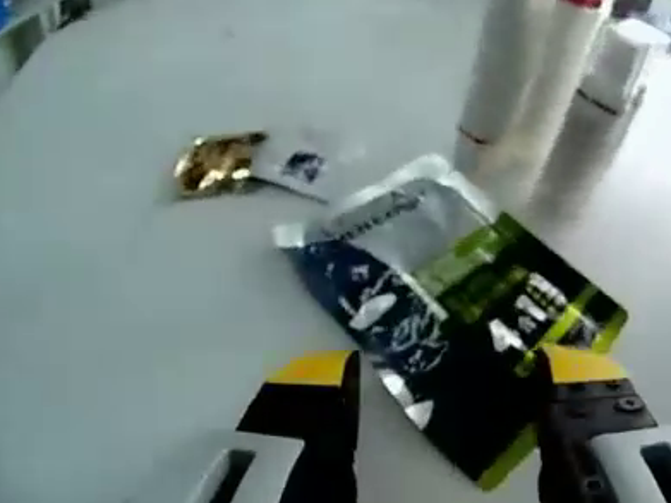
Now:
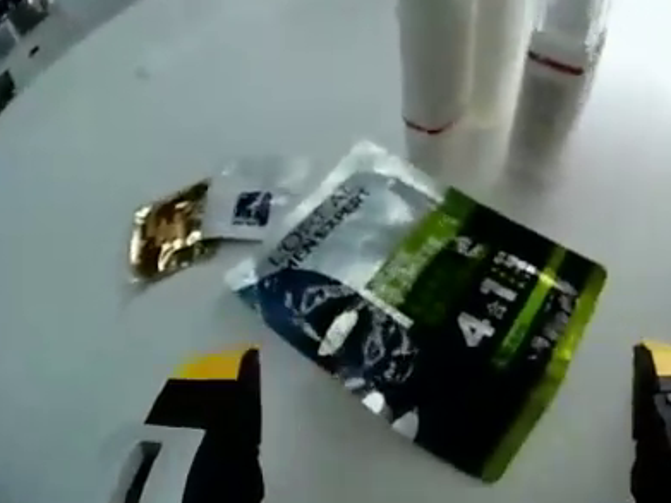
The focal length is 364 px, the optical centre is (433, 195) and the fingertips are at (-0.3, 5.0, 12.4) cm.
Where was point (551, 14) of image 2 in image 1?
[602, 63]
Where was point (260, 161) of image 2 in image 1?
[321, 133]
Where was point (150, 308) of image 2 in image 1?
[183, 223]
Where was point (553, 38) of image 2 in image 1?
[599, 82]
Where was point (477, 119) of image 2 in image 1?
[522, 139]
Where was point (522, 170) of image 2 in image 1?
[554, 197]
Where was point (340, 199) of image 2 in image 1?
[400, 197]
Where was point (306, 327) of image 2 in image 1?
[341, 298]
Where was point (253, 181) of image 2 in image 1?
[311, 146]
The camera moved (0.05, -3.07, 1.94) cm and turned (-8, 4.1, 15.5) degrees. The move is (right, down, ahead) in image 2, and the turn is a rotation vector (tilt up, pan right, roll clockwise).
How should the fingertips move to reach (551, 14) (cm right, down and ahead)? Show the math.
Match in image 1: (602, 63)
Lens distortion: too large to triangulate
Depth ≈ 13.0 cm
Right of the camera ≈ 4.8 cm
Down from the camera ≈ -7.4 cm
From the fingertips = (right, down, depth) − fingertips = (4.8, -7.4, 13.0) − (-0.3, 5.0, 12.4) = (5.1, -12.4, 0.6) cm
Between the fingers? no
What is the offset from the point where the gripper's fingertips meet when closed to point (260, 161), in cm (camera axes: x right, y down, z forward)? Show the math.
Match in image 1: (321, 133)
Lens distortion: large, but it mostly cancels out here
With the camera's turn undone = (321, 133) rotated by (8, -4.1, -15.5) degrees = (268, 115)
Shift in y = 115 − 161 = -46 px
Pixels from centre = 115 − 195 = -80 px
Depth = (focal length × move down − pixels from centre × move ahead) / shift = (364 × (-3.07) − (-80) × 1.94) / (-46) = (-1117.48 − (-155.2)) / (-46) = -962.28 / (-46) = 20.9 cm
Right of the camera ≈ -10.8 cm
Down from the camera ≈ -2.1 cm
From the fingertips = (right, down, depth) − fingertips = (-10.8, -2.1, 20.9) − (-0.3, 5.0, 12.4) = (-10.5, -7.1, 8.5) cm
Between the fingers? no
